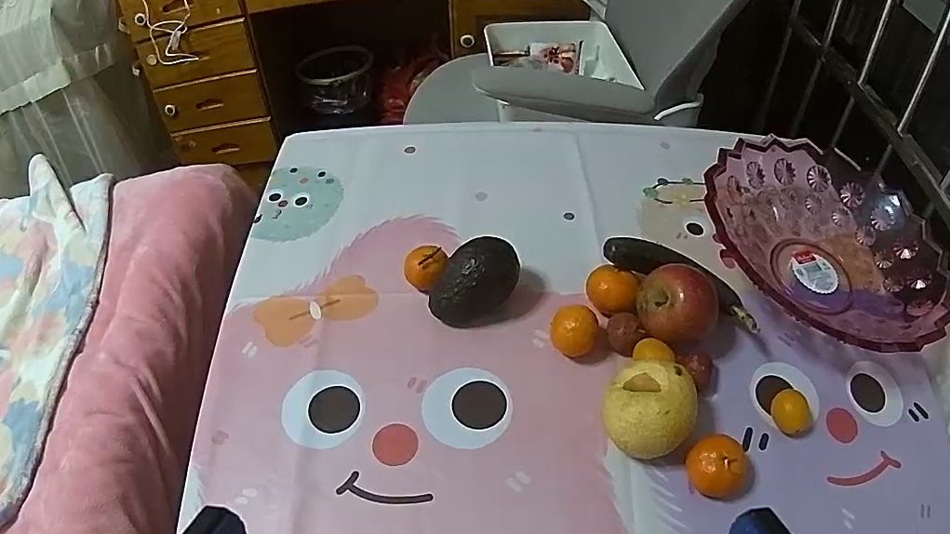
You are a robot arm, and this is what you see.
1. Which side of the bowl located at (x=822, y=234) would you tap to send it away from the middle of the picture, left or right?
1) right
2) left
2
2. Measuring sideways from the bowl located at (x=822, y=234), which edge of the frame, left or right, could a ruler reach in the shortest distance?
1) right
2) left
1
